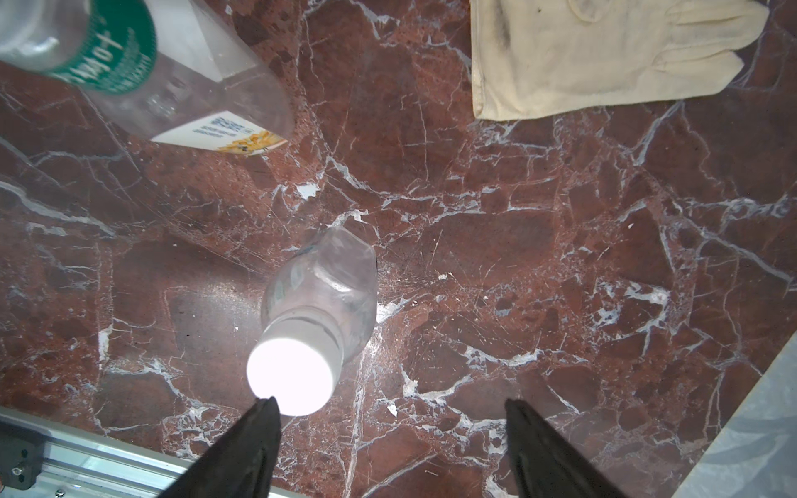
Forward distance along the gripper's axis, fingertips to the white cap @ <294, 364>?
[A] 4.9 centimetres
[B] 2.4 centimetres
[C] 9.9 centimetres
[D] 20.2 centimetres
B
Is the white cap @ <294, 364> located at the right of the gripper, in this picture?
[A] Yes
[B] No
B
